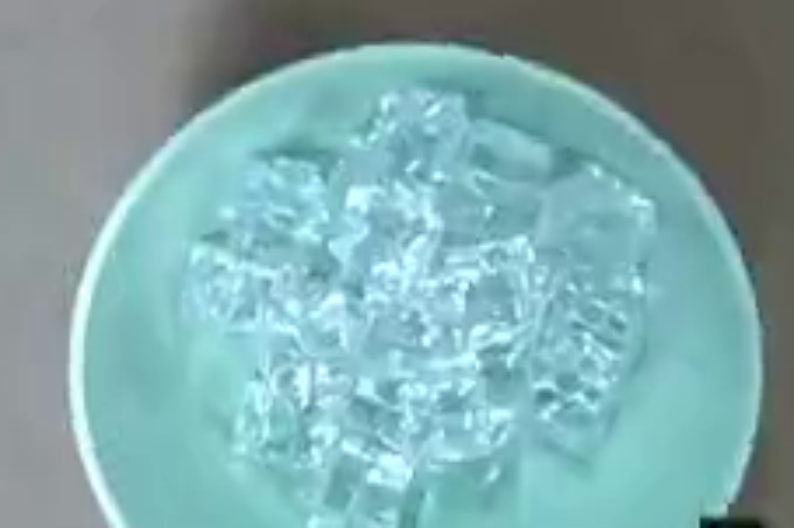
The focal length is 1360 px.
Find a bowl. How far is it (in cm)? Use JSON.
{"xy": [96, 466], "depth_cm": 26.8}
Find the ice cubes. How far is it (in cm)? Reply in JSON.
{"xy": [417, 298], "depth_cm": 29.2}
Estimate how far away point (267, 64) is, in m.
0.302
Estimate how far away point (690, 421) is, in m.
0.276
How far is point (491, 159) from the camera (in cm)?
28.3
